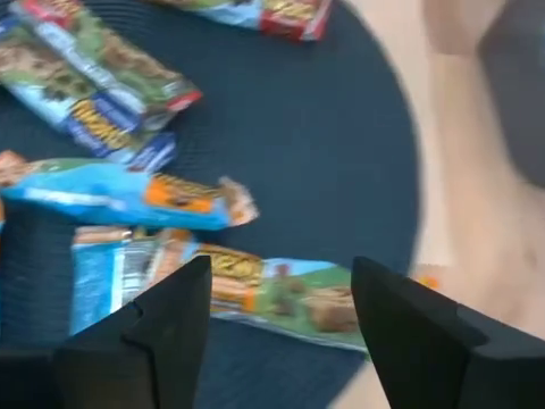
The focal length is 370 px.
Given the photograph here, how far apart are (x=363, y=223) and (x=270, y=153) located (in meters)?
0.063

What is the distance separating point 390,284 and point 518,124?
0.196 m

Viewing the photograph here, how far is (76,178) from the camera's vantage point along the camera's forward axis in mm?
164

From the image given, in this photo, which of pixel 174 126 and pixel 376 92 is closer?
pixel 174 126

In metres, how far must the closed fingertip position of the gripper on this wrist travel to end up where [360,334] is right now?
0.078

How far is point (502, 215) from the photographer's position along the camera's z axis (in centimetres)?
21.6

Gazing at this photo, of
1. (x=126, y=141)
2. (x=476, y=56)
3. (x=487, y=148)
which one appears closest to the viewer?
(x=126, y=141)

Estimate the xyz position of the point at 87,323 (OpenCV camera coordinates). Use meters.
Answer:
(-0.082, 0.053, 0.158)

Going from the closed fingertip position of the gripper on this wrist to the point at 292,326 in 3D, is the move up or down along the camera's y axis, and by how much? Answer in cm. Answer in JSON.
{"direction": "down", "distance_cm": 3.4}

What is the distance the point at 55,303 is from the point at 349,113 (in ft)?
0.618

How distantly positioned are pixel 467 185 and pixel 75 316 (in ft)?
0.715

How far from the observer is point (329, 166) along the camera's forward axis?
21.1 centimetres

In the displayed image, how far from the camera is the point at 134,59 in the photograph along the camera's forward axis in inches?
7.71

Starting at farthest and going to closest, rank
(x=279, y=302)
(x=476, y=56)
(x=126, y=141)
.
(x=476, y=56) > (x=126, y=141) > (x=279, y=302)

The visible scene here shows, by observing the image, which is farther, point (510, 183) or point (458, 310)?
point (510, 183)

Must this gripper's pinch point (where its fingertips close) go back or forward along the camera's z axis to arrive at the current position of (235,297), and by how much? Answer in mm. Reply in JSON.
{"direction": "forward", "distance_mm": 52}

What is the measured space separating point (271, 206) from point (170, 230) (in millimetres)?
55

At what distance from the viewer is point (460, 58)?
10.20 inches

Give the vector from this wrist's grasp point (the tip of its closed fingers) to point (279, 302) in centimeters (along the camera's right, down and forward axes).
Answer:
(0.0, 2.4, 5.4)

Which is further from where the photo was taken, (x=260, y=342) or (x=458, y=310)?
(x=260, y=342)

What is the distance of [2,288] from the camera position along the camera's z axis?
6.28 inches

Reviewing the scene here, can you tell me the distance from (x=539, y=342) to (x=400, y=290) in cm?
2.6

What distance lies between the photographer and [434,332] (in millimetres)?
69

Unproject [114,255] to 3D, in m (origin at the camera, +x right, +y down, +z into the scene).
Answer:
(-0.073, 0.023, 0.165)

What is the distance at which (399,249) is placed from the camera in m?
0.197

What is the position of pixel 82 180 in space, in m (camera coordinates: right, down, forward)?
(-0.088, -0.011, 0.164)

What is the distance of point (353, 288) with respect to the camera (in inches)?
4.20
